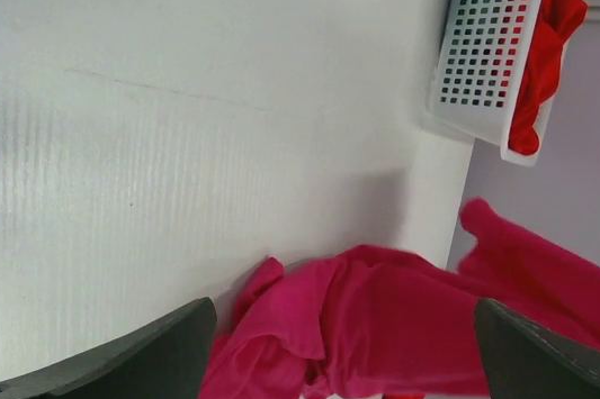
> which way does the slotted basket located at (493, 12) move in the image to get to the pink cloth located at (365, 322), up or down?
down
> Keeping the slotted basket located at (493, 12) where it is, which way must the pink cloth located at (365, 322) be moved to reach it, right or left?
right
